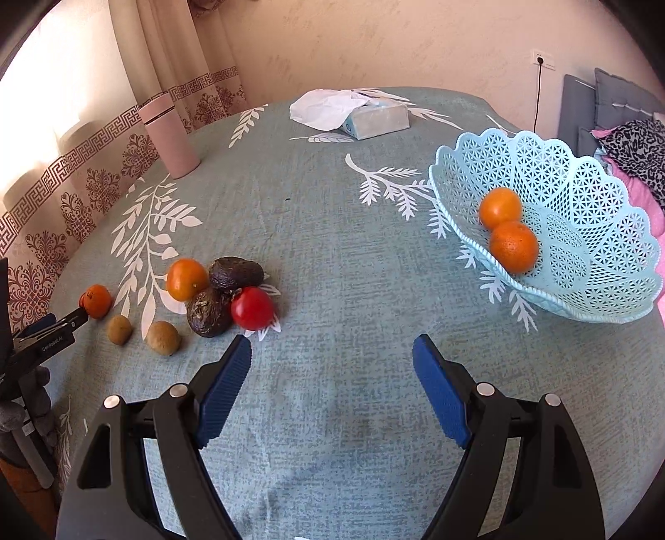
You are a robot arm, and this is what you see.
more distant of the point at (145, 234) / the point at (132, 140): the point at (132, 140)
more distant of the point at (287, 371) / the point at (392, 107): the point at (392, 107)
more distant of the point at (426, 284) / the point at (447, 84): the point at (447, 84)
